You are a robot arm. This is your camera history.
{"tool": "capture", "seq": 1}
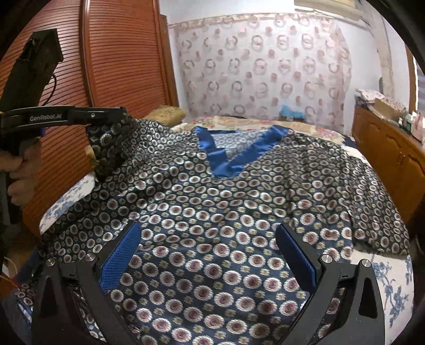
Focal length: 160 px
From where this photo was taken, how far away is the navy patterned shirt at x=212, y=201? 0.222 meters
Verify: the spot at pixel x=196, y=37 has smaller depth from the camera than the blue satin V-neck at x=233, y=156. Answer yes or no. No
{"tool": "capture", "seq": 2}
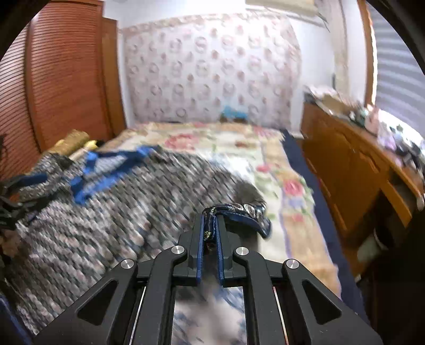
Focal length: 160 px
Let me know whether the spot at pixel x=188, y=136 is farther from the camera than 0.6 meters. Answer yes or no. Yes
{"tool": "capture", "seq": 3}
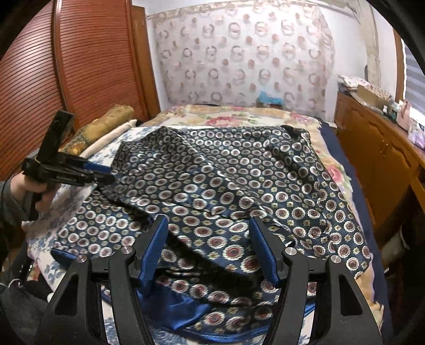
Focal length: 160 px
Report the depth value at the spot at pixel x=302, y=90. 1.493 meters
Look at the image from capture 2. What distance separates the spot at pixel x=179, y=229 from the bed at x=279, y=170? 0.734 meters
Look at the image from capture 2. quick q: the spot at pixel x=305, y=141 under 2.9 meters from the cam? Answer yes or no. Yes
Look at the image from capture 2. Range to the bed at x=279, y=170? 0.808 meters
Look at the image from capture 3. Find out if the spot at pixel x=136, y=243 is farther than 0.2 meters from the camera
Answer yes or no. No
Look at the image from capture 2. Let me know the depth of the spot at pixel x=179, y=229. 0.211 meters
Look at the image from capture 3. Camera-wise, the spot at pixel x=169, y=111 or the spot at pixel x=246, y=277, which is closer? The spot at pixel x=246, y=277
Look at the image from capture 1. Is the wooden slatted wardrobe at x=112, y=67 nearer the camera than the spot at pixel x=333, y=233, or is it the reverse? The spot at pixel x=333, y=233
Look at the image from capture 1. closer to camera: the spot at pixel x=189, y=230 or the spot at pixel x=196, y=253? The spot at pixel x=196, y=253
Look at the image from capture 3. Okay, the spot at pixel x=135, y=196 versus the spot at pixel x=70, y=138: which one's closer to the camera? The spot at pixel x=135, y=196
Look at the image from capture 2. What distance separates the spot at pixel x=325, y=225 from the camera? 0.496 meters
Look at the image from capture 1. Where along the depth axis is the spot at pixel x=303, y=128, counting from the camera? 1.143 meters
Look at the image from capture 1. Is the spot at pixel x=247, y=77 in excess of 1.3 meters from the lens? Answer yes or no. Yes
